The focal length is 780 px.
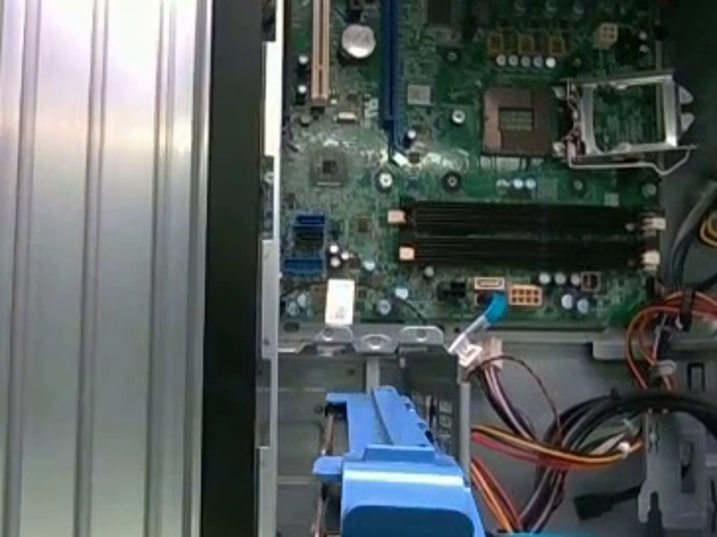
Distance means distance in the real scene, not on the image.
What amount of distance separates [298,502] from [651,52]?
0.338m

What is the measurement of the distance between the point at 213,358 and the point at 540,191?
253 mm

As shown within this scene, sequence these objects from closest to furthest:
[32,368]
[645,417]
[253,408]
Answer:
[253,408]
[645,417]
[32,368]

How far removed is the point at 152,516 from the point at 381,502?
0.369 meters

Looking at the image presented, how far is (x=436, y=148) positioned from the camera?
0.458 m

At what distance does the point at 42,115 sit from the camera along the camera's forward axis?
457mm

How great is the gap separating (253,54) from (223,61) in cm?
1.1

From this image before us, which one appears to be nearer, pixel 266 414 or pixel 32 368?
pixel 266 414

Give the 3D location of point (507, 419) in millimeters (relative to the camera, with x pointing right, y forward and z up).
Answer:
(81, 425, -83)

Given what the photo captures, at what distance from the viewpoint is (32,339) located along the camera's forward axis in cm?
44.2

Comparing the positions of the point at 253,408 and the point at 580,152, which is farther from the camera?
the point at 580,152

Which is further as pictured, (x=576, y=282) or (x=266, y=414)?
(x=576, y=282)

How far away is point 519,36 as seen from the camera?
0.465 metres

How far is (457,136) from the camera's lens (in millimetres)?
460

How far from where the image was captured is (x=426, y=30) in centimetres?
46.6

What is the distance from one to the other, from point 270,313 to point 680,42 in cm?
31.4

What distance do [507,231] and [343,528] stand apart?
36.4 cm

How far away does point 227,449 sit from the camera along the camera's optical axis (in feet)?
0.900

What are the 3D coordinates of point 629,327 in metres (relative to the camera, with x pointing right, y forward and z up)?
(0.158, 0.456, -0.035)

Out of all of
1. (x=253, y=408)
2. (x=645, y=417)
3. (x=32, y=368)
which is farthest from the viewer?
(x=32, y=368)

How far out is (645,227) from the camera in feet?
1.475

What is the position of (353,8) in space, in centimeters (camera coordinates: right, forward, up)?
(-0.3, 45.6, 15.0)

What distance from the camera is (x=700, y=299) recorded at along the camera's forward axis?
1.397ft
